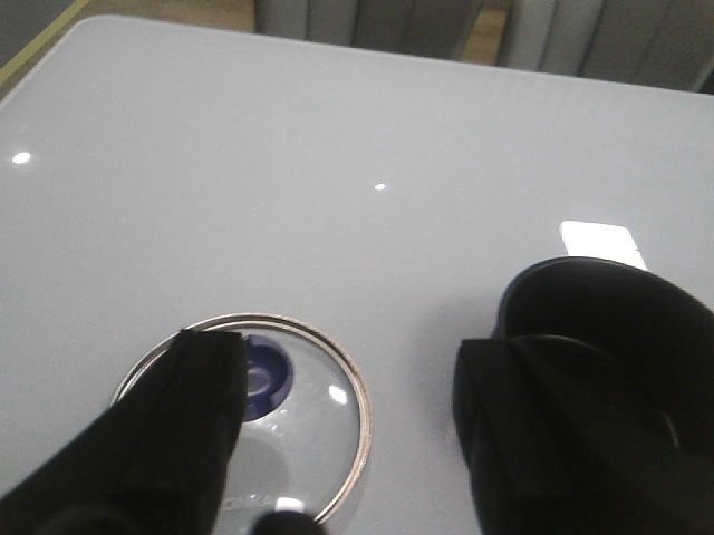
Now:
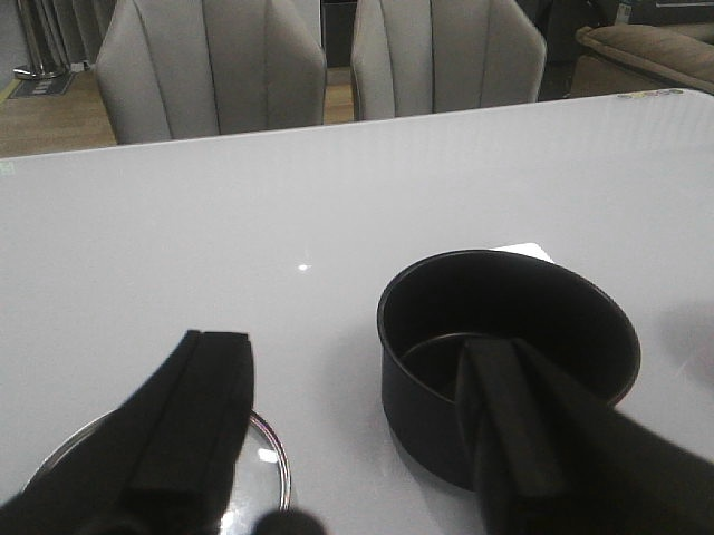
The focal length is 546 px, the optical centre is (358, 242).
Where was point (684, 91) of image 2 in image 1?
out of view
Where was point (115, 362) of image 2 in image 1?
[221, 265]
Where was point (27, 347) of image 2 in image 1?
[144, 225]
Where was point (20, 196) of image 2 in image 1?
[158, 66]
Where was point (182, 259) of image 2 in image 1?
[299, 175]
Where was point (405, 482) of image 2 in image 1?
hidden
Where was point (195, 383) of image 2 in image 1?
on the gripper
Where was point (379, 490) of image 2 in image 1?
[450, 477]
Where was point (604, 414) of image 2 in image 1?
on the gripper
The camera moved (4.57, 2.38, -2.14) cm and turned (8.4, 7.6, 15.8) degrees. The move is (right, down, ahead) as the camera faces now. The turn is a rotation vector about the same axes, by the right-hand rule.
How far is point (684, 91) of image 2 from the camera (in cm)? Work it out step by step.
Match in image 1: out of view, so can't triangulate
Depth ≈ 99.4 cm
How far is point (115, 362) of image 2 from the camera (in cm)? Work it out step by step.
Match in image 1: (221, 265)
Lens distortion: small
With the camera's turn undone = (221, 265) rotated by (-8.4, -7.6, -15.8) degrees = (161, 398)
Parallax in x = 161 − 115 = 46 px
Pixels from centre = 161 − 358 = -197 px
Depth = (focal length × move right − pixels from centre × move ahead) ÷ parallax = (546 × 4.57 − (-197) × (-2.14)) ÷ 46 = (2495.22 − 421.58) ÷ 46 = 2073.64 ÷ 46 = 45.1 cm
